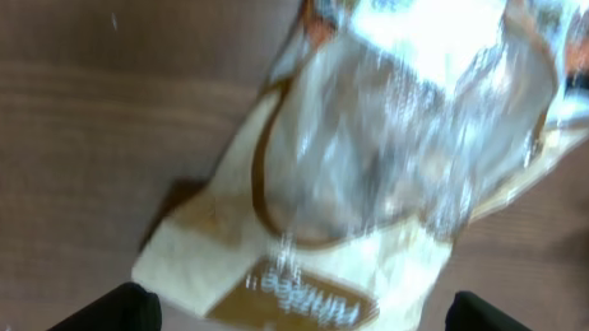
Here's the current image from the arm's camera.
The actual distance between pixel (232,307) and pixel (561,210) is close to 183 mm.
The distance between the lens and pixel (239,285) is 199 mm.
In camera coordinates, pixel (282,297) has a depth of 200 mm.
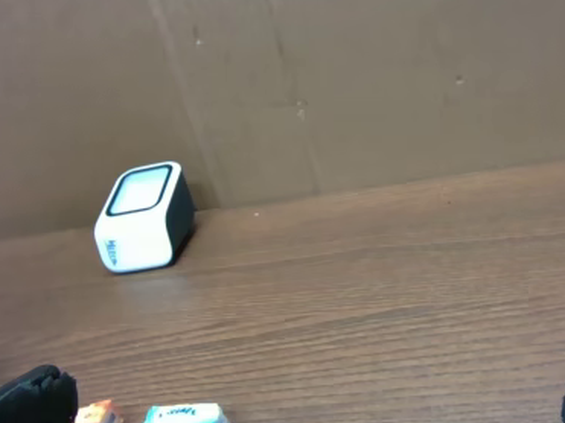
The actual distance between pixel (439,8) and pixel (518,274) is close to 298 mm.
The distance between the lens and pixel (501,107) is 542 mm.
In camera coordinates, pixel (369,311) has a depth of 405 mm.
